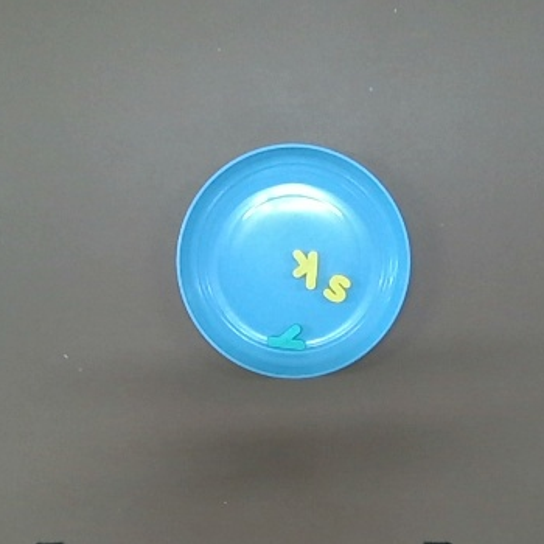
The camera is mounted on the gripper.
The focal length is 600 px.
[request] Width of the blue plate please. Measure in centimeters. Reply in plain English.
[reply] Width-wise, the blue plate comes in at 19.6 cm.
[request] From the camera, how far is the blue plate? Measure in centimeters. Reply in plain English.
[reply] The blue plate appears at a camera distance of 52.4 cm.
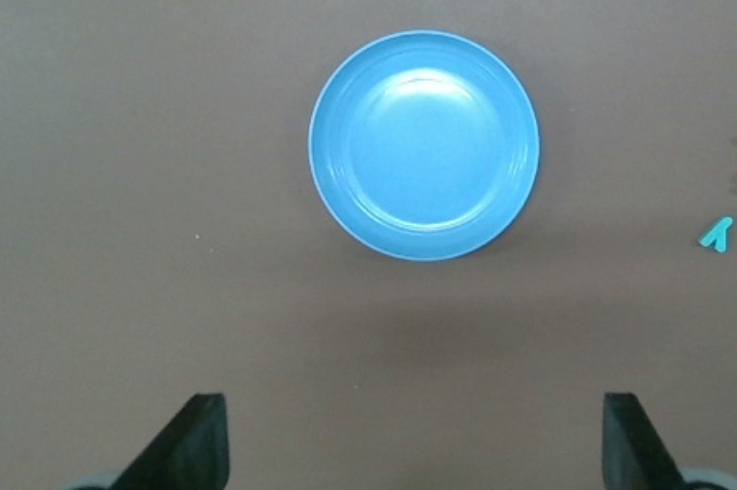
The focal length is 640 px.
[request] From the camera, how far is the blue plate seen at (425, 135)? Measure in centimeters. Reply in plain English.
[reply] The blue plate seen at (425, 135) appears at a camera distance of 56.0 cm.
